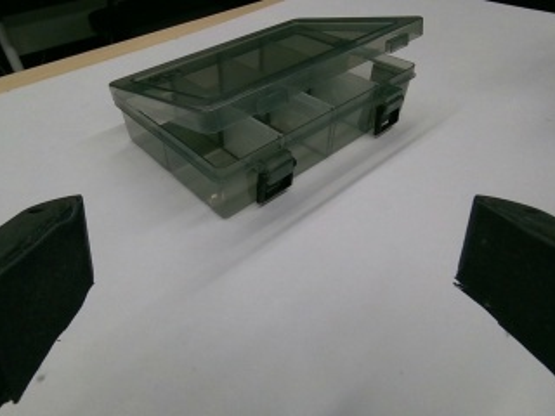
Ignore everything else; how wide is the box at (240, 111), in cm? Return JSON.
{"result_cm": 21.4}
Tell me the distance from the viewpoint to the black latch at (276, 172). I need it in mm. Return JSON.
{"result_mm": 227}
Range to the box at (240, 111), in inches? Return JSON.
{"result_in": 8.5}
